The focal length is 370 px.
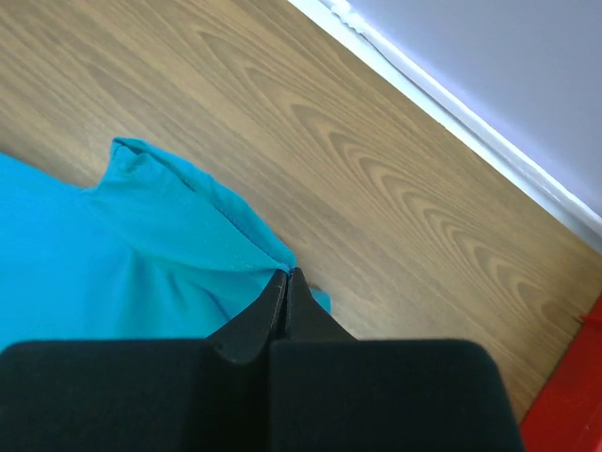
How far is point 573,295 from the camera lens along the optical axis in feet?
0.896

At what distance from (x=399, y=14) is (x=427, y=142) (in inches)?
3.69

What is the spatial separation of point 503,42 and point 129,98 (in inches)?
10.12

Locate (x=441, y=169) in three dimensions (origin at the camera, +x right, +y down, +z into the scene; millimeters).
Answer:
(104, -45, 279)

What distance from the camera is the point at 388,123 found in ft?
0.920

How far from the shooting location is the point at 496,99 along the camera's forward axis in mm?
265

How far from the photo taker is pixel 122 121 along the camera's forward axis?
0.268 meters

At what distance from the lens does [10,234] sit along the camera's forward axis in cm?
24.9

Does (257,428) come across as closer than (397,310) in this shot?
Yes

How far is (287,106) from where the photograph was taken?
27.7cm

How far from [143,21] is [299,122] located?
5.63 inches

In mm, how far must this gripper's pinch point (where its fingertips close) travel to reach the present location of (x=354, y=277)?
124

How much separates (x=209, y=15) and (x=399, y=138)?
0.572 feet

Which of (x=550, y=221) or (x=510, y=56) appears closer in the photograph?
(x=510, y=56)

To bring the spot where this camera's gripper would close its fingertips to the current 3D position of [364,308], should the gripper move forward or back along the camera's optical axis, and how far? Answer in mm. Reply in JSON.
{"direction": "forward", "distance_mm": 113}

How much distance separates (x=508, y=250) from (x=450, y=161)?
0.079m

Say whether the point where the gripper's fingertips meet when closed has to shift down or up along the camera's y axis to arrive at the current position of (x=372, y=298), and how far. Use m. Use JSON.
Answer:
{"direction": "down", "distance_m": 0.030}

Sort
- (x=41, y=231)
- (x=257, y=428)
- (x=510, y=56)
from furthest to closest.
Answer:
(x=41, y=231) > (x=510, y=56) > (x=257, y=428)

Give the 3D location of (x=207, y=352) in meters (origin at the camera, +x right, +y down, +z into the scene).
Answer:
(-0.010, 0.013, 0.039)

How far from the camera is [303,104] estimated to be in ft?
0.912

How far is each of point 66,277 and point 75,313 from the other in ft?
0.085

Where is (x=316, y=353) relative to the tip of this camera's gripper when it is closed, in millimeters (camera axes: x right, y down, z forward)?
(7, -8, -116)

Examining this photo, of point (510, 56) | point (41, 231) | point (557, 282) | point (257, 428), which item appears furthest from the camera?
point (557, 282)

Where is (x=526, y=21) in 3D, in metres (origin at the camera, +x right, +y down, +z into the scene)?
(0.126, -0.117, 0.206)

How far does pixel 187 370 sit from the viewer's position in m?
0.034

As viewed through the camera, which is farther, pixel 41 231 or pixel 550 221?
pixel 550 221

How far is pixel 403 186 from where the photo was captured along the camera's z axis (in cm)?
27.5
